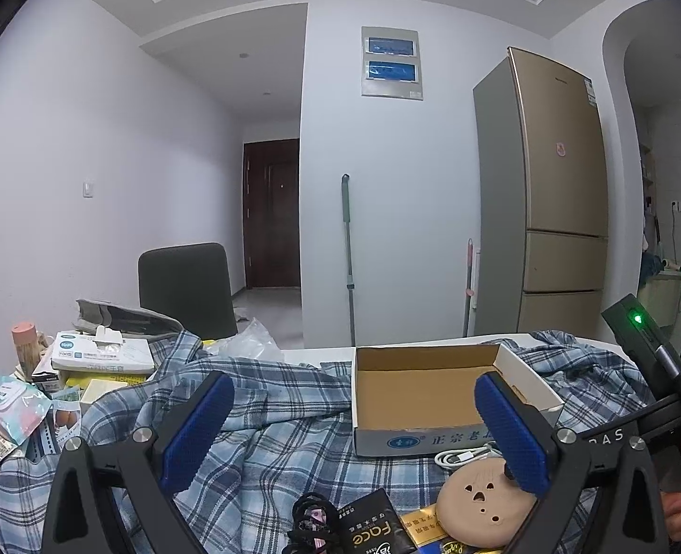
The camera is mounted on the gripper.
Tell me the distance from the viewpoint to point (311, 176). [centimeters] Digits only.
140
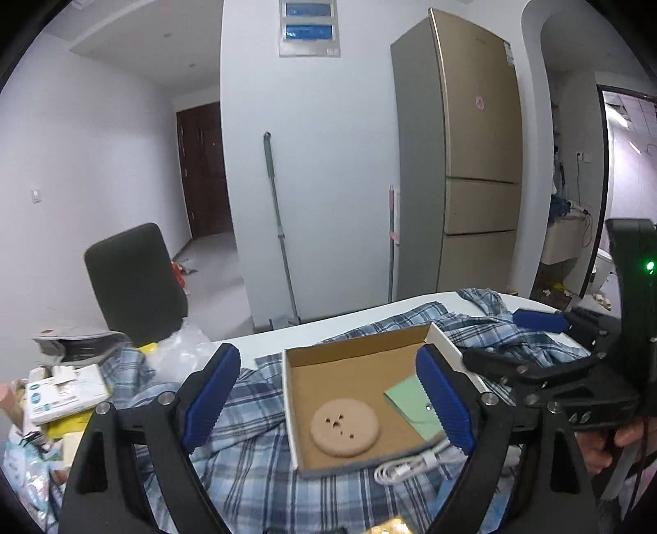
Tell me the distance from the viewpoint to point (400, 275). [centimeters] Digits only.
156
